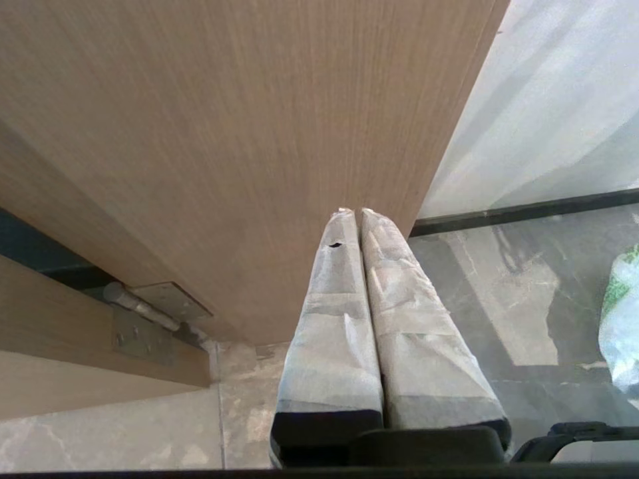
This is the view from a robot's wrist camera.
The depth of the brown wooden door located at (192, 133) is 18 centimeters.
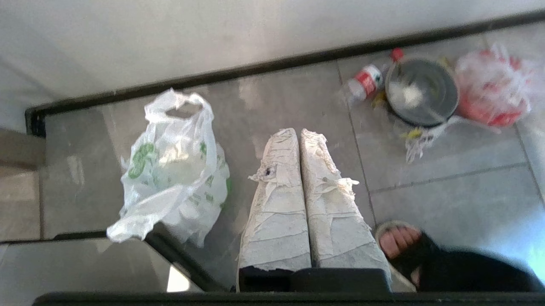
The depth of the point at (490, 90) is 63 centimeters.
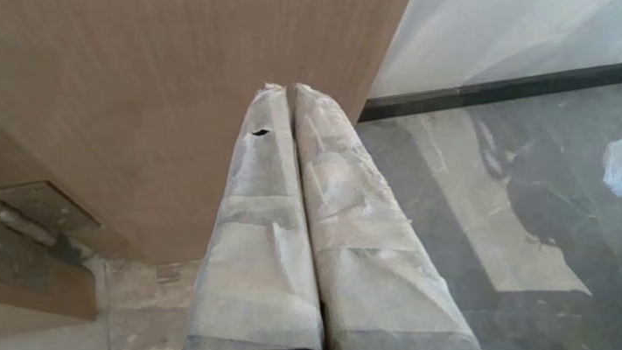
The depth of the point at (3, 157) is 31 centimeters.
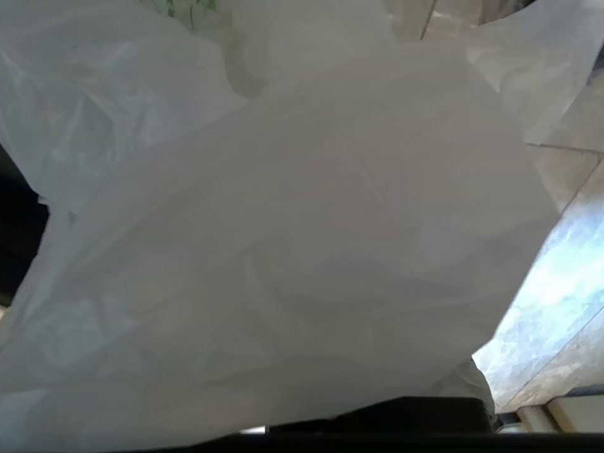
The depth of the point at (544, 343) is 116 centimeters.
